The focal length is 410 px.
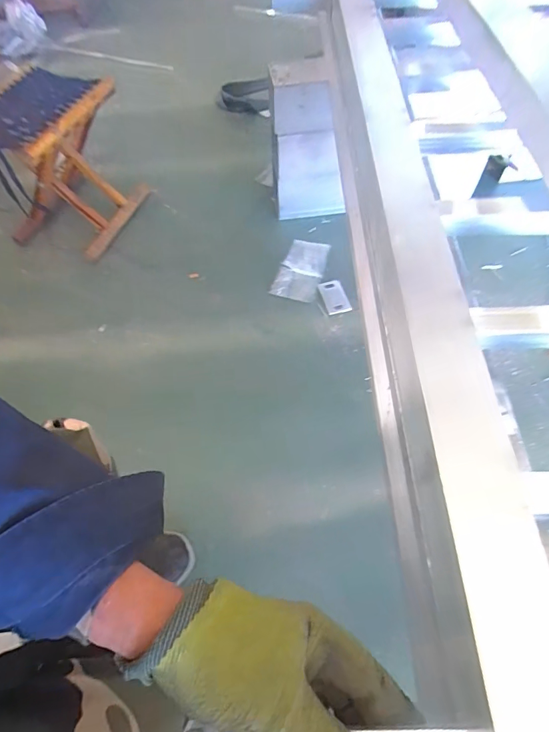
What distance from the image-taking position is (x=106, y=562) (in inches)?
9.31

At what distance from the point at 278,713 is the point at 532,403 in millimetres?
799

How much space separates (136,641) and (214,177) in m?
1.13

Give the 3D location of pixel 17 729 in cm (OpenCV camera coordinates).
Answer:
(-20.8, 29.4, 33.1)

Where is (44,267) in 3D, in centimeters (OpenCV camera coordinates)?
(-56.8, -24.2, 100.7)

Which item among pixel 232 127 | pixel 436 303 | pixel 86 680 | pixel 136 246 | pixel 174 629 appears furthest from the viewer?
pixel 232 127

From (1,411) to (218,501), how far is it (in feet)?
1.65

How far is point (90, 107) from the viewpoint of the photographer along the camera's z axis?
80.0cm

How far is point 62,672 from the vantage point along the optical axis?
14.93 inches

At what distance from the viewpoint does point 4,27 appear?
1494 millimetres

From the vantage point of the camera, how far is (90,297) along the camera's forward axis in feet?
3.21

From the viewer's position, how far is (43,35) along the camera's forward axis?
4.619ft

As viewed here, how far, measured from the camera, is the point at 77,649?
398 mm

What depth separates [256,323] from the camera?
0.90 meters

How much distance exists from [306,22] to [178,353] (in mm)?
871

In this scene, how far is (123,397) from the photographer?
834 millimetres

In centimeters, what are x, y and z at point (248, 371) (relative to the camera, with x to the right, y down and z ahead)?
(-5.6, 1.1, 86.8)

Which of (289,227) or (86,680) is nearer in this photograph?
(86,680)

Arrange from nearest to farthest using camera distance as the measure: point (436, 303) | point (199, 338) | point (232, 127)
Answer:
point (436, 303) → point (199, 338) → point (232, 127)

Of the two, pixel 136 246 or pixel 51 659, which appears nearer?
pixel 51 659

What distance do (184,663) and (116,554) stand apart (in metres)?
0.07

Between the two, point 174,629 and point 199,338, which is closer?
point 174,629

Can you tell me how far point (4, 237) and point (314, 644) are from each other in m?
1.18
